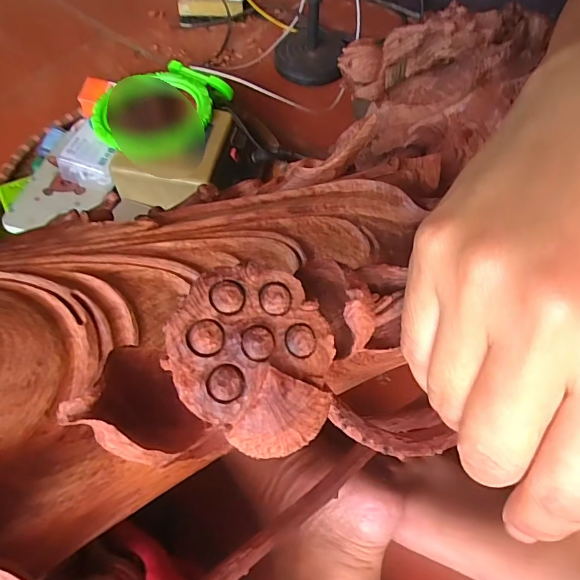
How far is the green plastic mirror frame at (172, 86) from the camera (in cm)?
50.7
